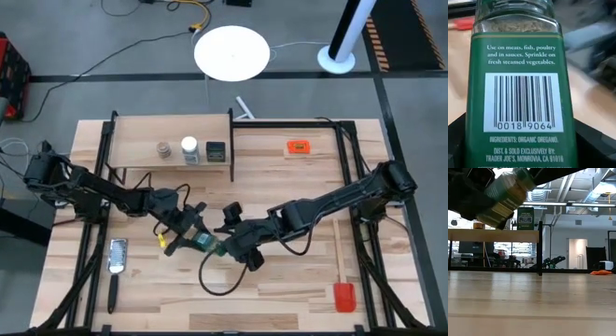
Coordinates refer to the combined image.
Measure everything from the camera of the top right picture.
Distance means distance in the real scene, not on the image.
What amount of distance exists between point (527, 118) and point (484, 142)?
18 mm

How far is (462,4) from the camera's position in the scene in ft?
1.75

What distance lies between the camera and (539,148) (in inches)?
2.63

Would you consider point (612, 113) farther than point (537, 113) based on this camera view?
Yes

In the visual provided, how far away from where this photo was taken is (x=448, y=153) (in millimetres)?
57

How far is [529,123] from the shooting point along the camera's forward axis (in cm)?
6.9

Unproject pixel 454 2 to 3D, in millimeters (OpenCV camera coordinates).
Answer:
(-226, -240, 524)

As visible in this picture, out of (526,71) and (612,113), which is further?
(612,113)

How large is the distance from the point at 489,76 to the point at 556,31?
3.8cm

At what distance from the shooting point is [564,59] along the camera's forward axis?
85 mm

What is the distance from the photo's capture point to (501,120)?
68mm

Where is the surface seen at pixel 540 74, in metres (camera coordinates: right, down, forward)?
(0.003, -0.004, 0.078)

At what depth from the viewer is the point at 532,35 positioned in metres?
0.09

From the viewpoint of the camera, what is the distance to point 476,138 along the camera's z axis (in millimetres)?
65

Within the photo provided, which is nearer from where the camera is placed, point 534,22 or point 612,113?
point 534,22
